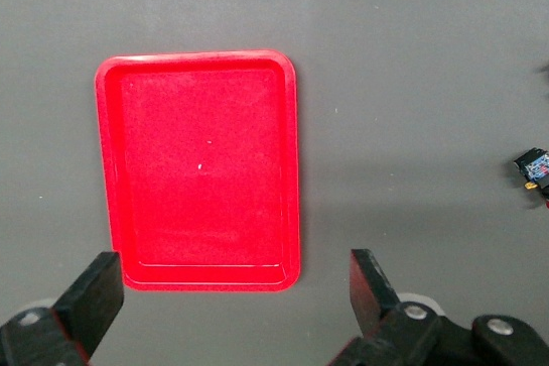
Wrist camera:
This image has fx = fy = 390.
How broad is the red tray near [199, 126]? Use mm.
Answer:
Just about 265 mm.
